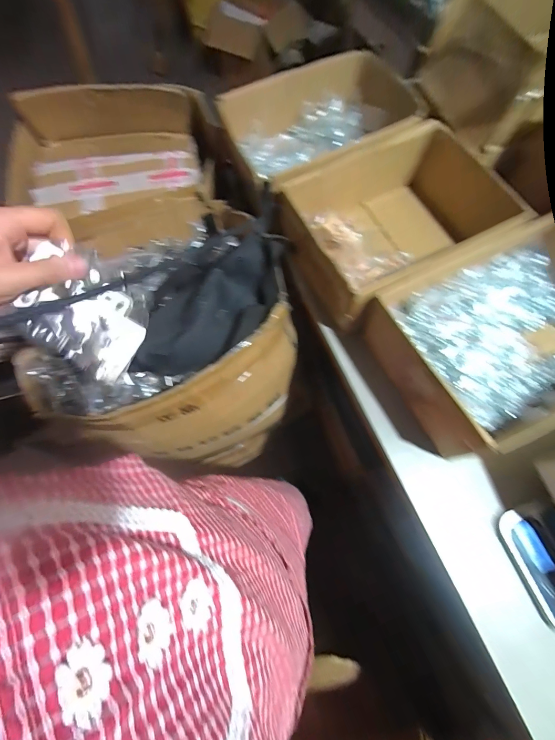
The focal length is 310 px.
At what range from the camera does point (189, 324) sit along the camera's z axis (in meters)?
0.48

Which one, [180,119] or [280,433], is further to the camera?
[280,433]

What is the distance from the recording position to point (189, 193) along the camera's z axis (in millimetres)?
656

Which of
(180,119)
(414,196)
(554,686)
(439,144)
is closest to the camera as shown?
(554,686)

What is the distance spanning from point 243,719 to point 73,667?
128 millimetres

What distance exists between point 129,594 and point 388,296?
0.42 metres

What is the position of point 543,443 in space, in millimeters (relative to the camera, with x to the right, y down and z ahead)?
(355, 99, 414)

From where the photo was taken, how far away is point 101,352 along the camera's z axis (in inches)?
11.93

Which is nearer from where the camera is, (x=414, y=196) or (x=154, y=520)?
(x=154, y=520)

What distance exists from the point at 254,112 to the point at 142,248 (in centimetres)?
36.1

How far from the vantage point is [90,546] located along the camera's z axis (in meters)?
0.17

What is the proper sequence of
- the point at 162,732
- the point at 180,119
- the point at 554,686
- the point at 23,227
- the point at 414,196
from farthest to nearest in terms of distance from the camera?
the point at 180,119 → the point at 414,196 → the point at 554,686 → the point at 23,227 → the point at 162,732

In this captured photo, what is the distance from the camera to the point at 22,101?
63.9cm

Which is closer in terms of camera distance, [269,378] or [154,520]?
[154,520]

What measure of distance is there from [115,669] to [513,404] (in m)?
0.49

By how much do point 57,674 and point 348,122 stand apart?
91.0 cm

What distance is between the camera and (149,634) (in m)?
0.18

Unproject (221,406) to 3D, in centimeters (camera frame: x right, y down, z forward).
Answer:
(-10.2, 6.6, 56.4)

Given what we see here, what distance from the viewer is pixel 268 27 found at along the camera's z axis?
1581 millimetres

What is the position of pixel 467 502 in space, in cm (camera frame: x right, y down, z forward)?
(28.5, 19.9, 46.4)

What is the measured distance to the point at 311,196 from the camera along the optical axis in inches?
20.46

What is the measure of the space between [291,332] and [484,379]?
12.62 inches

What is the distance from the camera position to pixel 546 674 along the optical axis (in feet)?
1.37
